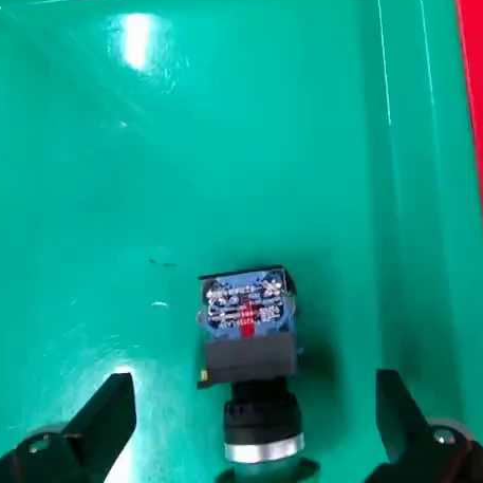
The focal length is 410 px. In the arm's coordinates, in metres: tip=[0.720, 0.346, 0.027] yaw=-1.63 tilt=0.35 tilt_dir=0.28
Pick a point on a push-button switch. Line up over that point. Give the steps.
Push-button switch: pixel (252, 346)
Going straight down, the gripper lands at: (259, 374)
Offset right in the picture ≈ -0.001 m
Offset up in the picture ≈ 0.011 m
Picture right, in the arm's axes = (cos(yaw), sin(yaw)) = (cos(-1.63), sin(-1.63)) = (-0.059, -0.998)
Picture up, in the arm's axes = (-sin(yaw), cos(yaw)) = (0.998, -0.059)
Move = offset right · picture right + offset up · picture up = -0.001 · (-0.059, -0.998) + 0.011 · (0.998, -0.059) = (0.011, 0.000) m
Goal = tip + move = (0.720, 0.346) + (0.011, 0.000) = (0.731, 0.346) m
Length of the move = √(0.011² + 0.000²) = 0.011 m
Lined up to begin with (within 0.02 m)? 0.011 < 0.02, so yes
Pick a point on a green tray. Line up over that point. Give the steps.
Green tray: pixel (152, 220)
Going straight down, the gripper lands at: (259, 374)
Offset right in the picture ≈ -0.054 m
Offset up in the picture ≈ 0.066 m
Picture right, in the arm's axes = (cos(yaw), sin(yaw)) = (cos(-1.63), sin(-1.63)) = (-0.059, -0.998)
Picture up, in the arm's axes = (-sin(yaw), cos(yaw)) = (0.998, -0.059)
Move = offset right · picture right + offset up · picture up = -0.054 · (-0.059, -0.998) + 0.066 · (0.998, -0.059) = (0.069, 0.050) m
Goal = tip + move = (0.720, 0.346) + (0.069, 0.050) = (0.789, 0.396) m
Length of the move = √(0.069² + 0.050²) = 0.085 m
Lined up to begin with (within 0.02 m)? 0.085 ≥ 0.02, so no
